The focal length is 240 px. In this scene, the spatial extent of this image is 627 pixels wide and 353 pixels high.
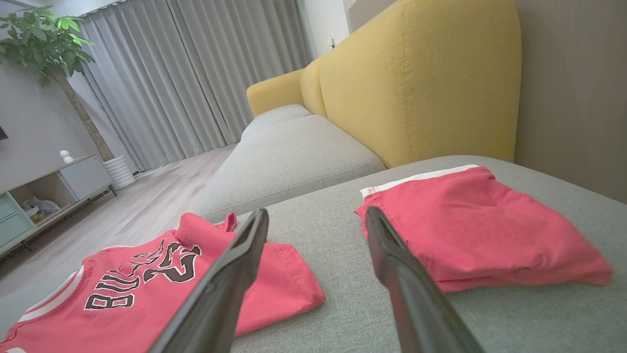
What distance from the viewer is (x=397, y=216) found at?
0.821ft

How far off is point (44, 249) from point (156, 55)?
253.1cm

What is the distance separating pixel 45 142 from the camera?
7.400 feet

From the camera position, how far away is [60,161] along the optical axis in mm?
2366

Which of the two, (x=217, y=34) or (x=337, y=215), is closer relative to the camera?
(x=337, y=215)

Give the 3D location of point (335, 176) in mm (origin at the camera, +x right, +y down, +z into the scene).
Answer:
(55, -50, 617)

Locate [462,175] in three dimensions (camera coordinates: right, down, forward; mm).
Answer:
(167, -23, 271)

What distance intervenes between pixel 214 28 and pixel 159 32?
2.225ft

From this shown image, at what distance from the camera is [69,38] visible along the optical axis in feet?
7.438

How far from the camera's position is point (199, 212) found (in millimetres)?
632

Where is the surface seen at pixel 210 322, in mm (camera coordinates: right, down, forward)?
(-27, 33, 63)

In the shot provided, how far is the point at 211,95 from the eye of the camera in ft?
10.707

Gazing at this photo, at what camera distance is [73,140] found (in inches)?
100.95

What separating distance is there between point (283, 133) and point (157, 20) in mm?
3103

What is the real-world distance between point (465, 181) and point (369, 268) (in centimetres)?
14.0

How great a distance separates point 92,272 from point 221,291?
405mm

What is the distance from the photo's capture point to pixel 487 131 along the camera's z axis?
55.7 centimetres

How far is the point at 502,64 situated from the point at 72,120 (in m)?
3.814

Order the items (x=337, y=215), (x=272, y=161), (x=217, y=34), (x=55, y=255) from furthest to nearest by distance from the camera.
(x=217, y=34) > (x=55, y=255) > (x=272, y=161) > (x=337, y=215)

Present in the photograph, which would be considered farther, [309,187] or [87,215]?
[87,215]

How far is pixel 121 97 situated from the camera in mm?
3105

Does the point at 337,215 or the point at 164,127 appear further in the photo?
the point at 164,127

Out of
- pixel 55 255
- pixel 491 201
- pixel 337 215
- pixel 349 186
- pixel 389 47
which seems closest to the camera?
pixel 491 201
